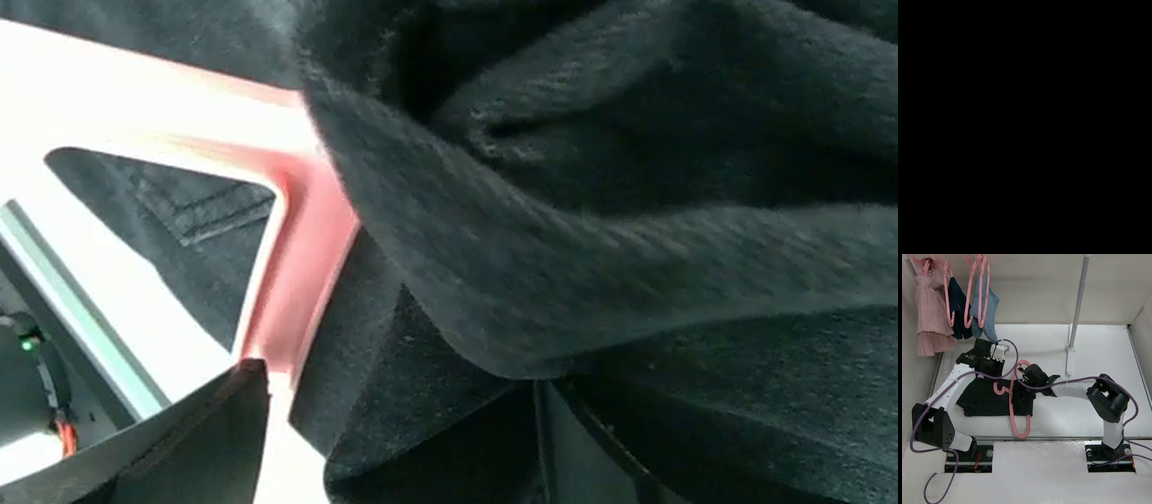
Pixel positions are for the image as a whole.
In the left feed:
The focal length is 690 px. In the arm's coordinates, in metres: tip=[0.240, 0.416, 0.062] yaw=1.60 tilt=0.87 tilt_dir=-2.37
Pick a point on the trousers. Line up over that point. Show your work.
Trousers: pixel (646, 121)
Spot straight below the gripper: (401, 369)
Gap right in the image ~ 0.053 m
Gap up in the image ~ 0.053 m
Image right, in the arm's axes = (cos(yaw), sin(yaw)) = (cos(1.60), sin(1.60)) = (-0.029, 1.000)
Image up, in the arm's axes = (-sin(yaw), cos(yaw)) = (-1.000, -0.029)
Move = gap right * image right + gap up * image up = 0.053 * (-0.029, 1.000) + 0.053 * (-1.000, -0.029) = (-0.055, 0.051) m
Goal = tip + move = (0.240, 0.416) + (-0.055, 0.051) = (0.185, 0.467) m
Length of the move = sqrt((-0.055)**2 + 0.051**2) = 0.075 m
Already lined up (within 0.02 m)? 0.075 >= 0.02, so no
